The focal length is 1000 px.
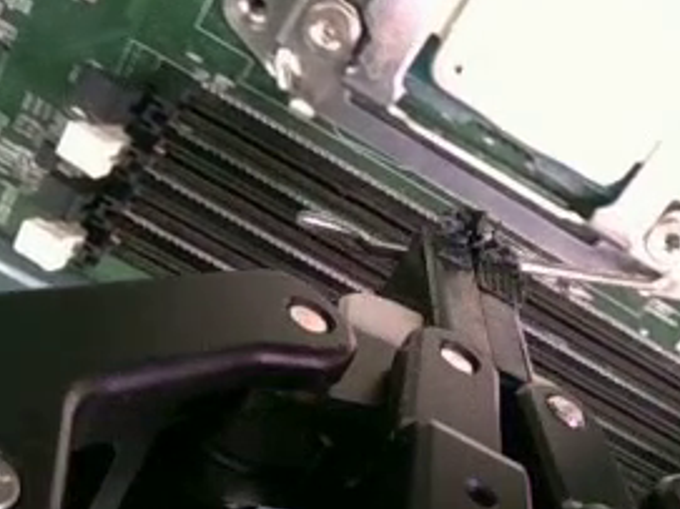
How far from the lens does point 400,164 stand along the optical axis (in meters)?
0.178

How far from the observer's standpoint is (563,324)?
7.38 inches

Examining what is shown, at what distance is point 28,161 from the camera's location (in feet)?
0.613

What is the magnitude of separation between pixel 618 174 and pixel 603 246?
0.018 metres

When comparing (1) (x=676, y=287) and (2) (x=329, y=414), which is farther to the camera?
(1) (x=676, y=287)

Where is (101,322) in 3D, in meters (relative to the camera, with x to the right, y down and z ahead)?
(-0.023, 0.007, 0.095)

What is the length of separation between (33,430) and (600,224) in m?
0.120

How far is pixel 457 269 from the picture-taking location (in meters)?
0.149

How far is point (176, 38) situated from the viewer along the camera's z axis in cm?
17.4

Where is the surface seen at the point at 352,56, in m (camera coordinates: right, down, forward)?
(0.002, -0.032, 0.167)

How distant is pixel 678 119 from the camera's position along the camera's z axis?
0.537ft

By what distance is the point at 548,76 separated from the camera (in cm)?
16.2

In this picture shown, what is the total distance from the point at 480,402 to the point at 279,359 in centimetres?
2.5

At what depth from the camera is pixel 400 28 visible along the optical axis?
16.2cm

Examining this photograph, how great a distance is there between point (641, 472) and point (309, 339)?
4.69 inches

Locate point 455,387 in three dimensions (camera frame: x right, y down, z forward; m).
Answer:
(0.013, 0.015, 0.114)

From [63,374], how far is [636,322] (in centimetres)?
13.1

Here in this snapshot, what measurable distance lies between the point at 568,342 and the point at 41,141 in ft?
0.346

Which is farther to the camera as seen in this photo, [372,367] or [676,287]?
[676,287]

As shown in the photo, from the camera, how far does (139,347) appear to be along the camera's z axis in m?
0.094
